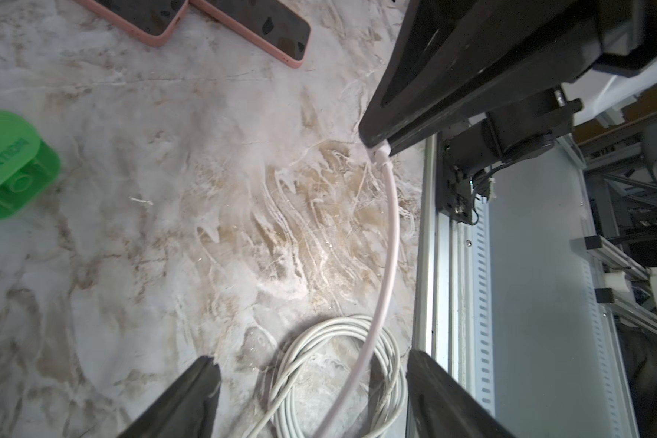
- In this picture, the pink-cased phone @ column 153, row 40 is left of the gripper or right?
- Hmm, left.
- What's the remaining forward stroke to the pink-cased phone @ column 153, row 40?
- 22.0 cm forward.
